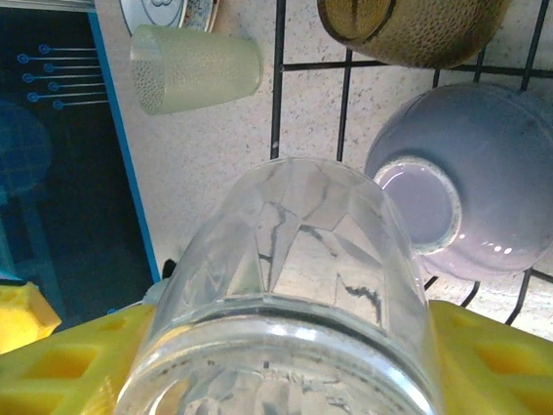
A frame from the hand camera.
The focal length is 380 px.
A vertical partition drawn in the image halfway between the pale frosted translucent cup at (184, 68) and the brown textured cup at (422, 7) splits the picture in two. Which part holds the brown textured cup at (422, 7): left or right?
right
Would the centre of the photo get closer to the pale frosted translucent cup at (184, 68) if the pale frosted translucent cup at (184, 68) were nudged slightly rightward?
yes
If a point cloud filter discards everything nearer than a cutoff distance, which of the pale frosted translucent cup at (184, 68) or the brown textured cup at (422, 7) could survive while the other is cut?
the pale frosted translucent cup
